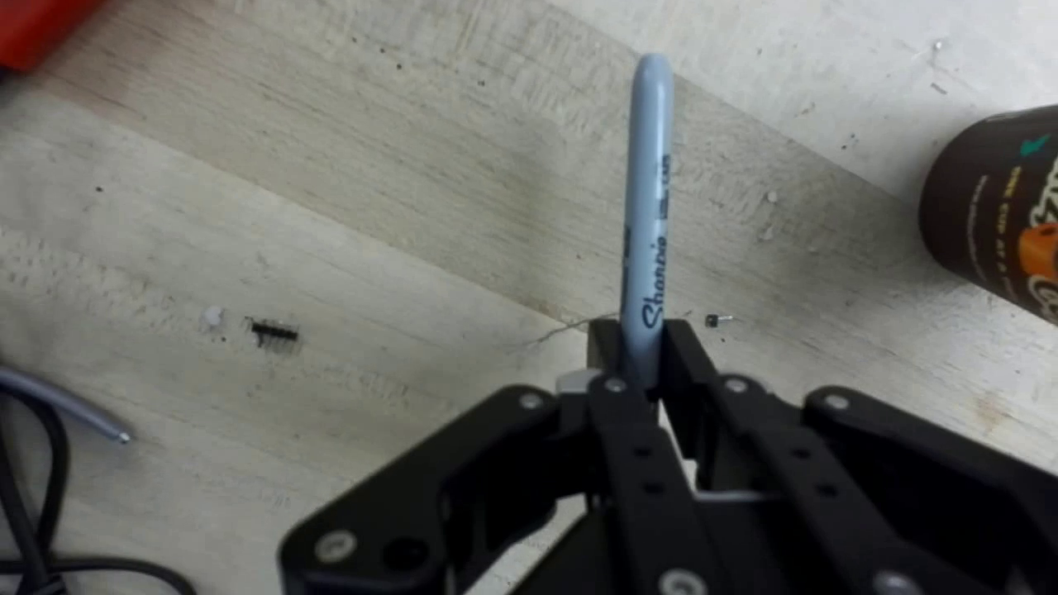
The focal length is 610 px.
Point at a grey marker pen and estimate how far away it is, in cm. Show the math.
Pixel: (646, 220)
Edge pixels: (624, 220), (667, 222)
Size in the image = √((667 - 624)² + (222 - 220)²) = 43 px
Physical size ≈ 1.1 cm
Distance = focal length × physical size / size in the image = 610 × 1.1 / 43 = 15.6 cm
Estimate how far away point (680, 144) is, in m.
0.21
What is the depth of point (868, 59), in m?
0.20
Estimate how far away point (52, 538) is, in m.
0.23
